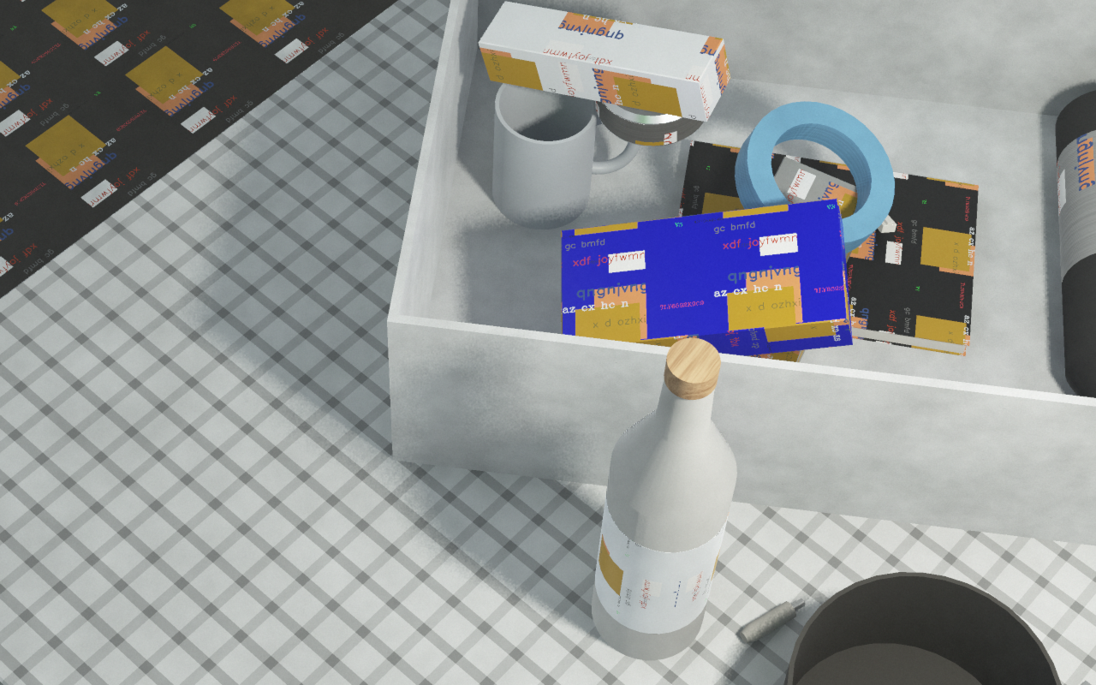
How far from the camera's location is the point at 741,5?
60.53 inches

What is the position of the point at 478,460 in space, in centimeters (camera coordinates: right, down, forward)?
(-4.9, 8.2, 137.9)

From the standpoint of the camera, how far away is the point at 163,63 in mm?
2774

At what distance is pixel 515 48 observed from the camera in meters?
1.398

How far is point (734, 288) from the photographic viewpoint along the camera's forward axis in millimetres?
1309

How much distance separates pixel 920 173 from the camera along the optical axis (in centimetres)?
155.8

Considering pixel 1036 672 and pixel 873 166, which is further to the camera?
pixel 873 166

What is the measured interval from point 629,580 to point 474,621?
0.462 ft

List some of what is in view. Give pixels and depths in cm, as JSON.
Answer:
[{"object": "bottle", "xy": [664, 514], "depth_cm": 115.7}]

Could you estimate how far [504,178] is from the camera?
148.1 cm

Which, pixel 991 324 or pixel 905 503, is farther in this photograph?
pixel 991 324

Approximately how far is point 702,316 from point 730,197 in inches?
9.28

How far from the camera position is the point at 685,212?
4.944 feet

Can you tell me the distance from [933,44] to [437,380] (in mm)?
518

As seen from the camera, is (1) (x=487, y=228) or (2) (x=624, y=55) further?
(1) (x=487, y=228)

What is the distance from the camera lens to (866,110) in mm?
1593

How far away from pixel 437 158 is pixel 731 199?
0.255 metres

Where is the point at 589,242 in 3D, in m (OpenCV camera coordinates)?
(0.028, -0.068, 1.350)
